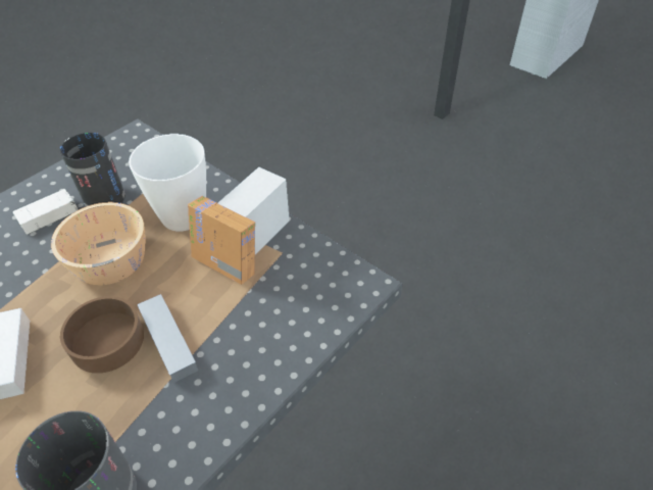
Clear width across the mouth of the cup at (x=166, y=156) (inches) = 3.5 inches
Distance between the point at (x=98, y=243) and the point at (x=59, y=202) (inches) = 3.7 inches
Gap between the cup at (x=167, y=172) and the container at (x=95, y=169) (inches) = 2.0 inches
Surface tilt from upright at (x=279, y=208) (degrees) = 0°
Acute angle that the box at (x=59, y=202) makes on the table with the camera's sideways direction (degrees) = 39°
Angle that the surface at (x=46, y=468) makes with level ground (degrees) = 88°
